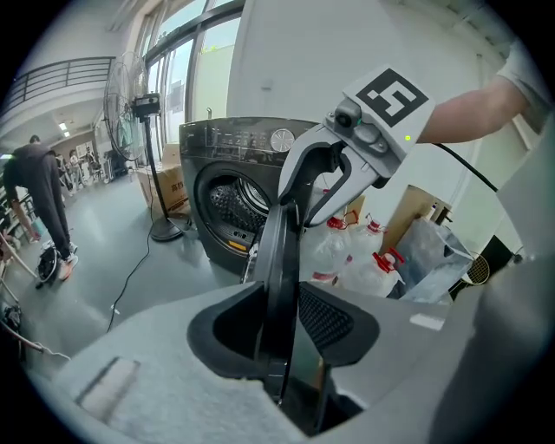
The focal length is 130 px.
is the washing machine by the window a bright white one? no, it's dark grey or black
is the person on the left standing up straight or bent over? bent over
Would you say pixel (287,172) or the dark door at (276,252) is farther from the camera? pixel (287,172)
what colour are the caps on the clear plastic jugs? red
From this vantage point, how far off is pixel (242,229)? about 66.5 centimeters
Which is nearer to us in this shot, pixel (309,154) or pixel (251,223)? pixel (309,154)
